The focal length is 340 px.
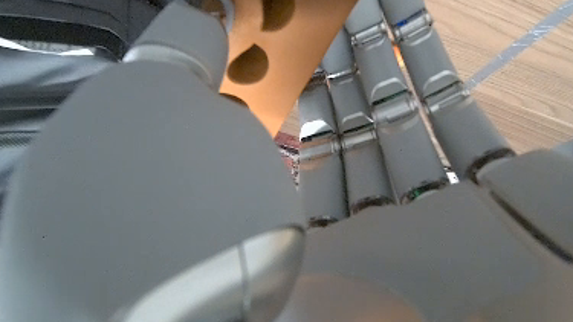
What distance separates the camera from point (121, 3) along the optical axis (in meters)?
0.27

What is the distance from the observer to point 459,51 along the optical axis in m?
0.39

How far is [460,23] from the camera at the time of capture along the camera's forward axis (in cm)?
34.7

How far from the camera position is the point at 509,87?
0.42 m

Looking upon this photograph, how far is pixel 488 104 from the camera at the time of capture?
18.40 inches

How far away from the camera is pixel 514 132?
20.44 inches

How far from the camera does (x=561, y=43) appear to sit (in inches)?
13.18
